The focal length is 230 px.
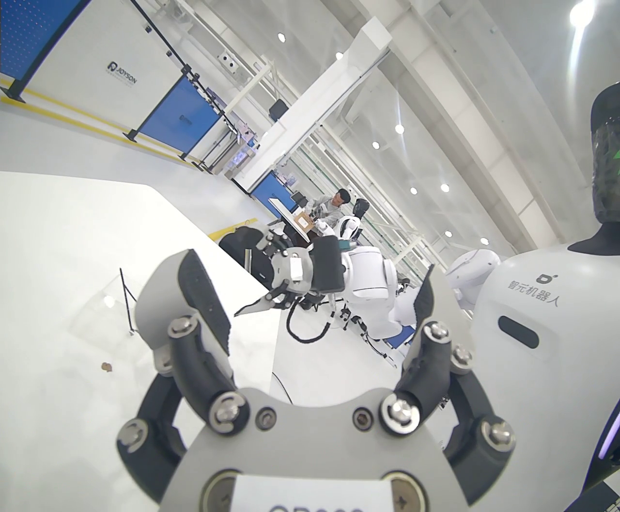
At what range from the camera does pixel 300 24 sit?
162.61 inches

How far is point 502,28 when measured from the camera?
2.32 m

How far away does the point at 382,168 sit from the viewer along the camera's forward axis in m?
5.84

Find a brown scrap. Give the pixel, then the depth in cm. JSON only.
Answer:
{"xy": [105, 367], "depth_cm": 26.2}

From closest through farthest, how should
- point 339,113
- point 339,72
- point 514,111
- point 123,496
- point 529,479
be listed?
point 123,496 < point 529,479 < point 514,111 < point 339,72 < point 339,113

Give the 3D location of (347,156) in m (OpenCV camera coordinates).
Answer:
(0.829, -2.581, 5.984)

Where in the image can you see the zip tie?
[127, 303]

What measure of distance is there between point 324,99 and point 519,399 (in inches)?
201.80

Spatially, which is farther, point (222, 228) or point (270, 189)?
point (270, 189)

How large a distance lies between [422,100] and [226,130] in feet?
12.08

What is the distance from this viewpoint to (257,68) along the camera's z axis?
4.80 m

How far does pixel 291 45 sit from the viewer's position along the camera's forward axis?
460.5 cm

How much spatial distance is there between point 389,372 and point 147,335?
449.3cm

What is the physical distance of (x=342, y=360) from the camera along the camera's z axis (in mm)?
3035

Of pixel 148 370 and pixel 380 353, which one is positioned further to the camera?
pixel 380 353

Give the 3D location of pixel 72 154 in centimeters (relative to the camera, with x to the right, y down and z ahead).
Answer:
(-188.1, -78.5, 165.9)

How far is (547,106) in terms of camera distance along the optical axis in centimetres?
259.8

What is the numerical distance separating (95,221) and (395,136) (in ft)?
18.49

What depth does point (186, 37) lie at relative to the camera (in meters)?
4.17
